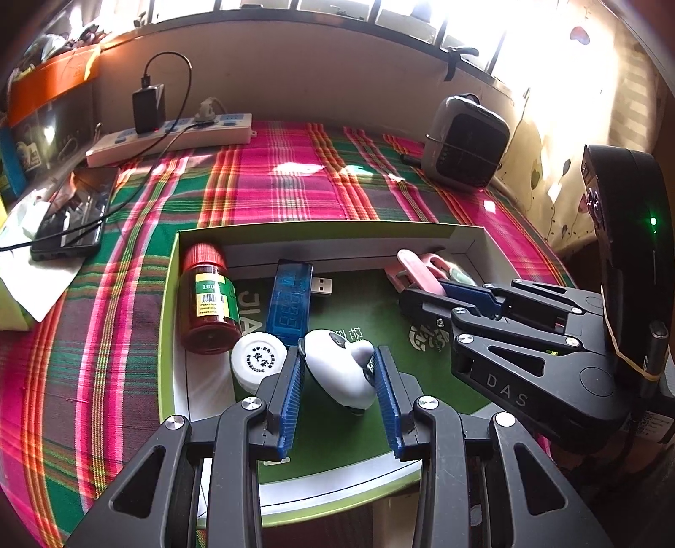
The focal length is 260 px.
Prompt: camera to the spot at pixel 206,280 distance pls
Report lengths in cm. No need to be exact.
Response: 11

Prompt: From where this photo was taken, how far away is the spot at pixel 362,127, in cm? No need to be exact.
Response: 43

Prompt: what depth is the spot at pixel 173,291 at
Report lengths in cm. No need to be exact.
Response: 11

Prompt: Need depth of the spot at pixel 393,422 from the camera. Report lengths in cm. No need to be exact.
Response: 7

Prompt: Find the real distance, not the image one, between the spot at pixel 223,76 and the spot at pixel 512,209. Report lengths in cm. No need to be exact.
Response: 56

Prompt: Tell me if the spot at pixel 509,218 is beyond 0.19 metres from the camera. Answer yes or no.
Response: yes

